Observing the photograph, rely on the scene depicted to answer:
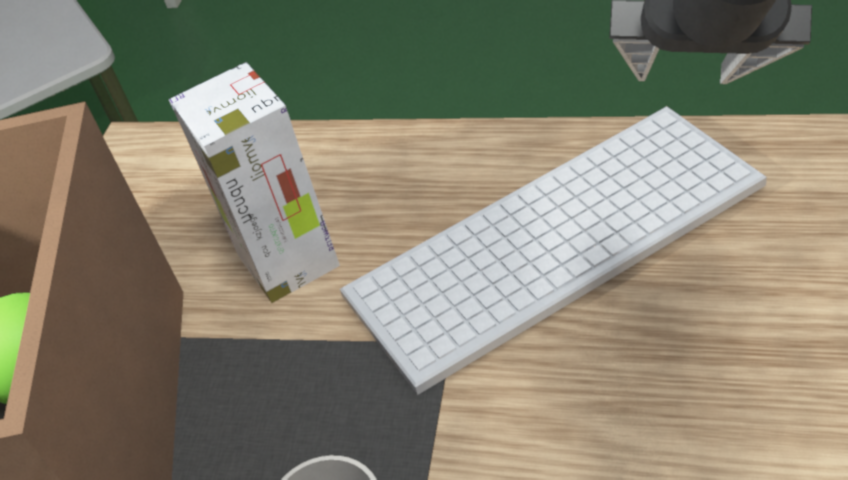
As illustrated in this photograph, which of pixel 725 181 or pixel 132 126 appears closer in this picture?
pixel 725 181

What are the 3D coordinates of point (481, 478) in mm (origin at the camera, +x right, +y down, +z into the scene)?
(42, 173, 744)

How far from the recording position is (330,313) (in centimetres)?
88.0

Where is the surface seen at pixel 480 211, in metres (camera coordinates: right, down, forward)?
(0.050, -0.025, 0.911)

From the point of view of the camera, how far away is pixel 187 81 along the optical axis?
274.9cm

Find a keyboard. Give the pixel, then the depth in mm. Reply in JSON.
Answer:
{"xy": [546, 245], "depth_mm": 865}

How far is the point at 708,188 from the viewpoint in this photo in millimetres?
878

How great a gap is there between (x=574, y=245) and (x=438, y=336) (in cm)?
14.2

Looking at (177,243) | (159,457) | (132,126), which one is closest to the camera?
(159,457)

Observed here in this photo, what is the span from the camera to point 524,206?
0.903m

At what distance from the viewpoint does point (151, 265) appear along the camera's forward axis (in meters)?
0.847

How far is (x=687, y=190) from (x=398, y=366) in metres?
0.295

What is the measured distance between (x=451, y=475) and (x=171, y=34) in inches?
95.44

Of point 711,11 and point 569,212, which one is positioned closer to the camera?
point 711,11

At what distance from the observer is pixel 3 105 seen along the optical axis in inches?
78.14

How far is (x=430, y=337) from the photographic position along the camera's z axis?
817 millimetres

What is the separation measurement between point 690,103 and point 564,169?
4.965 feet

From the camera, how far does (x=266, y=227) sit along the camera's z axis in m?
0.846
